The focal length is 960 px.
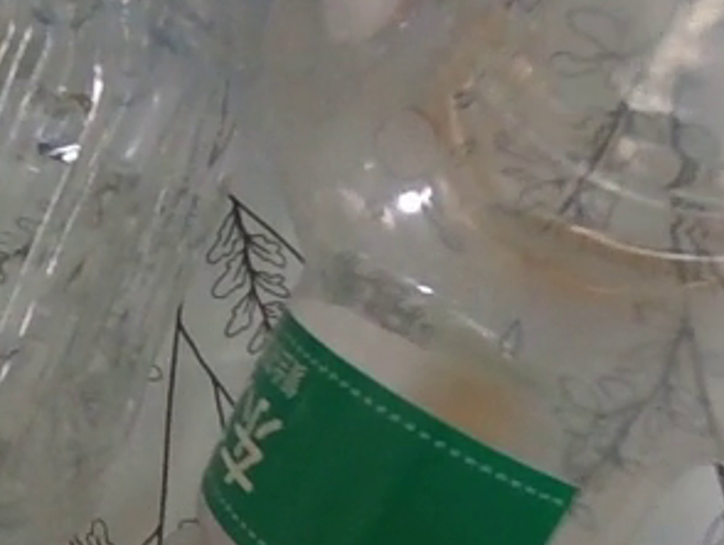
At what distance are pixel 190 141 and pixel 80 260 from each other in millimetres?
21

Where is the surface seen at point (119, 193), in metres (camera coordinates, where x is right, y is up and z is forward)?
(-0.031, 0.010, 0.128)

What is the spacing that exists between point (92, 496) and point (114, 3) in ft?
0.208

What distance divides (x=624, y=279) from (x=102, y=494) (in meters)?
0.085

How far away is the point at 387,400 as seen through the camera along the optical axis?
75 mm

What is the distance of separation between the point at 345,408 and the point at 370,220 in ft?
0.049

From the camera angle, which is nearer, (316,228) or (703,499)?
(316,228)

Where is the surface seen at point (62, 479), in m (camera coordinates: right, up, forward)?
(-0.040, -0.028, 0.128)

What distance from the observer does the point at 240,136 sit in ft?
0.413

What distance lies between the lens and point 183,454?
12.6 centimetres

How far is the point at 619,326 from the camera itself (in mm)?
67

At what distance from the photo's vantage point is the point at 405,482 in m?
0.074

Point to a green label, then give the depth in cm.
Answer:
(390,496), 7.4 cm

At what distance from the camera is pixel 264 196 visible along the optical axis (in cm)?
12.5

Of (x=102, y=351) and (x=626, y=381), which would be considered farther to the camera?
(x=102, y=351)

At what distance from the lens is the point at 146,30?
0.128 metres

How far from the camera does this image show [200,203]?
0.415 feet
